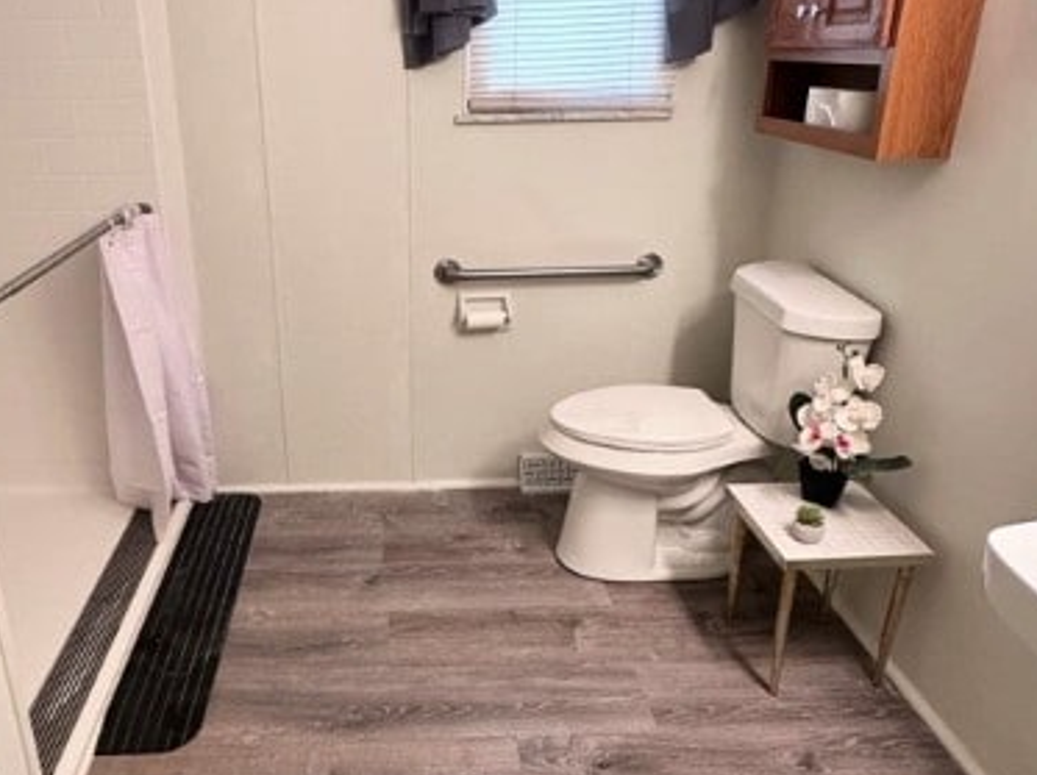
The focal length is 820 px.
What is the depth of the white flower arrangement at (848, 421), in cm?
173.4
